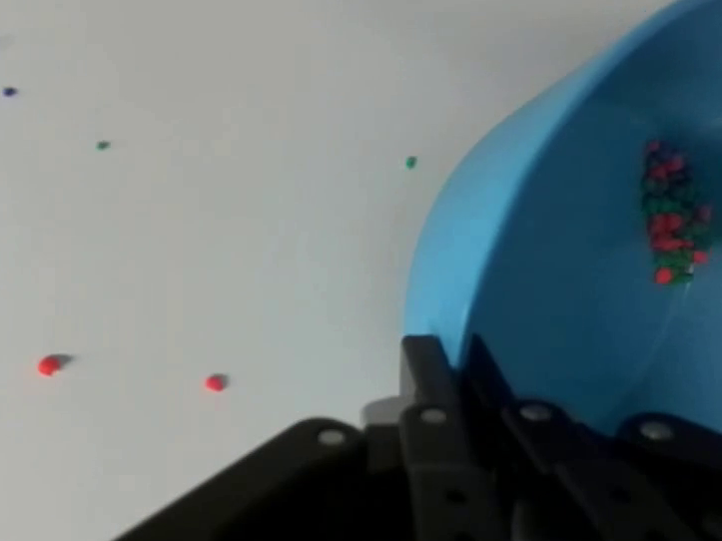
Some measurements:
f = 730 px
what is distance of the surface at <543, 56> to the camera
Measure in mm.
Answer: 243 mm.
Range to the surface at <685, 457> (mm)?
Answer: 115 mm.
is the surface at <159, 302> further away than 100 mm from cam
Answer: Yes.
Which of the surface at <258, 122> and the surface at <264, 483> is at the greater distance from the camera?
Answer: The surface at <258, 122>.
